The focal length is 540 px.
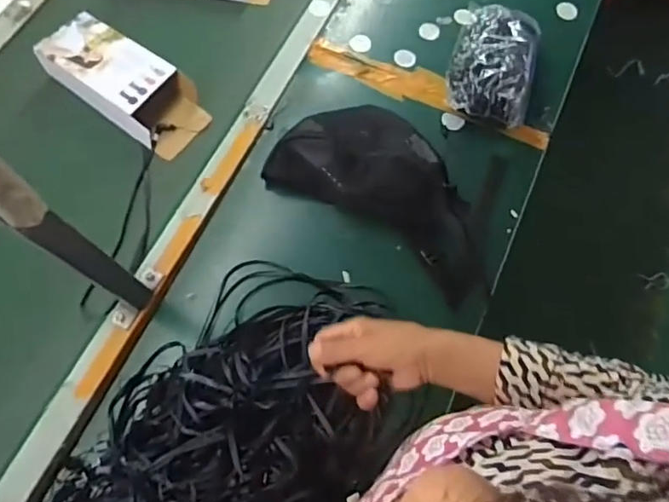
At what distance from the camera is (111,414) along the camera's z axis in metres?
0.69

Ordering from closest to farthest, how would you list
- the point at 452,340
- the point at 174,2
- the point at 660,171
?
the point at 452,340, the point at 174,2, the point at 660,171

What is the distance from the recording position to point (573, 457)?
28.9 cm

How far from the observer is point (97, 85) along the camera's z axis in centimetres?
77.9

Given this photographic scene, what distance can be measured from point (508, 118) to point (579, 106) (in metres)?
1.09

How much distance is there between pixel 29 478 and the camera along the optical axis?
656mm

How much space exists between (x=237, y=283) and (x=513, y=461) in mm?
497

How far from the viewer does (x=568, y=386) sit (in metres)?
0.43

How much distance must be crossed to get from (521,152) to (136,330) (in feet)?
1.93

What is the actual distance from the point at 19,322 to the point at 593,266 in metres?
1.50

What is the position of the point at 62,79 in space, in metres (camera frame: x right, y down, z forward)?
(-0.397, -0.252, 0.807)

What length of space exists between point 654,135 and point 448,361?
1.39 metres

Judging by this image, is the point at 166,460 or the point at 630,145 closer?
the point at 166,460

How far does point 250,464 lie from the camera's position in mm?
628

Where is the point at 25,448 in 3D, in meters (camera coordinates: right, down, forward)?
(-0.353, 0.225, 0.659)

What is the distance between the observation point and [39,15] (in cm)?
89.1

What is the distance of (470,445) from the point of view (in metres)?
0.35

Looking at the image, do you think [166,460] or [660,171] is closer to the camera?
[166,460]

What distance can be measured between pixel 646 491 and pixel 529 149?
2.078 feet

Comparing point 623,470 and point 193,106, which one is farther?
point 193,106

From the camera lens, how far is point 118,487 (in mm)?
635

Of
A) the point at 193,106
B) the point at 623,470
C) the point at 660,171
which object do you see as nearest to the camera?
the point at 623,470

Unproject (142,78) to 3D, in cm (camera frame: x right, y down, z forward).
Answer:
(-27.3, -24.6, 77.8)
